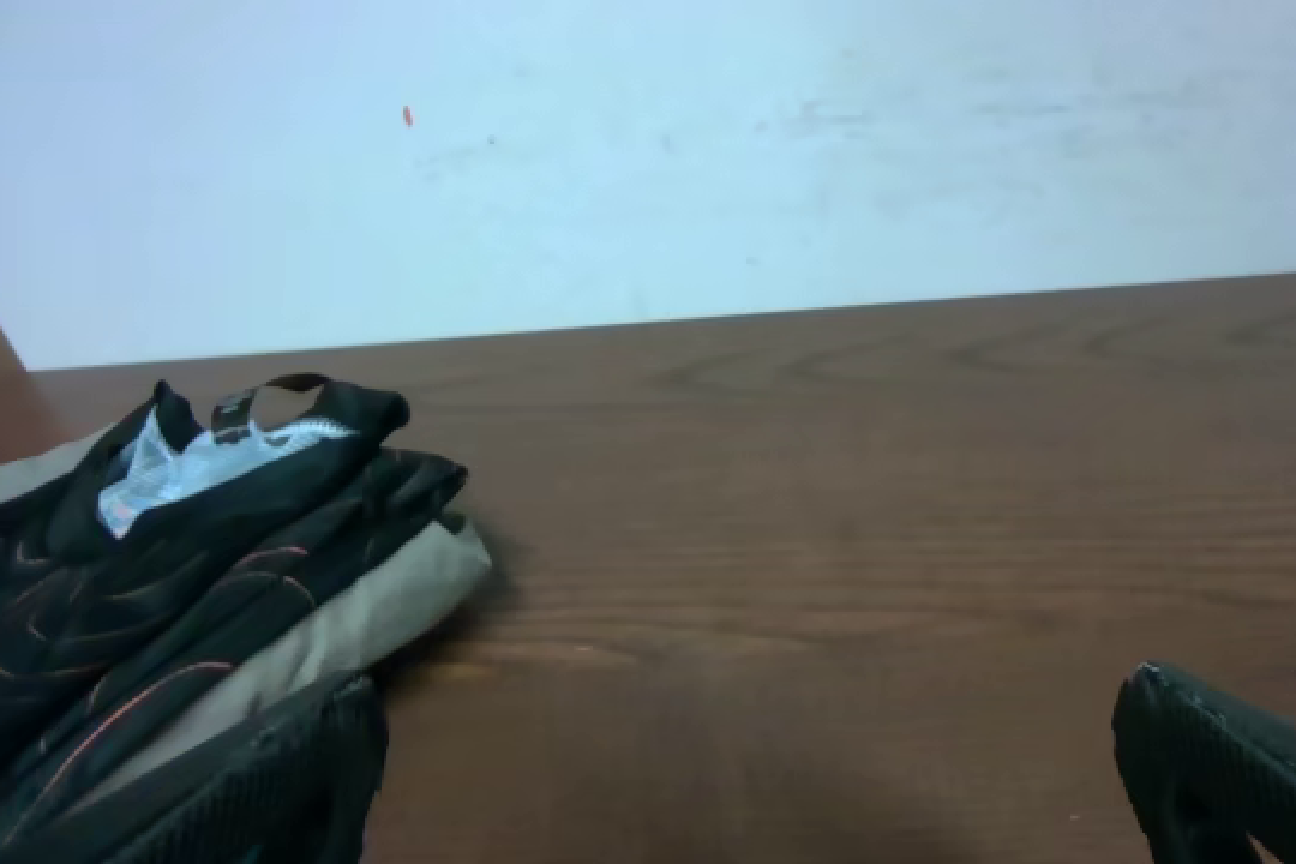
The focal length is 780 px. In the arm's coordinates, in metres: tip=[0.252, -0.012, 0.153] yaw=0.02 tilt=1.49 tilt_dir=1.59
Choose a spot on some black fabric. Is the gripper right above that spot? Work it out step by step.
Black fabric: at (118, 620)
Where the gripper would land: below the image
Offset right in the image: about -0.191 m
Offset up in the image: about 0.104 m
Image right, in the arm's axes = (cos(yaw), sin(yaw)) = (cos(0.02), sin(0.02)) = (1.000, 0.020)
Image up, in the arm's axes = (-sin(yaw), cos(yaw)) = (-0.020, 1.000)
Move = offset right * image right + offset up * image up = -0.191 * (1.000, 0.020) + 0.104 * (-0.020, 1.000) = (-0.193, 0.100) m
Goal = tip + move = (0.252, -0.012) + (-0.193, 0.100) = (0.059, 0.088) m
Length of the move = sqrt((-0.193)^2 + 0.100^2) = 0.217 m
Lined up (within 0.02 m)? 0.217 >= 0.02, so no
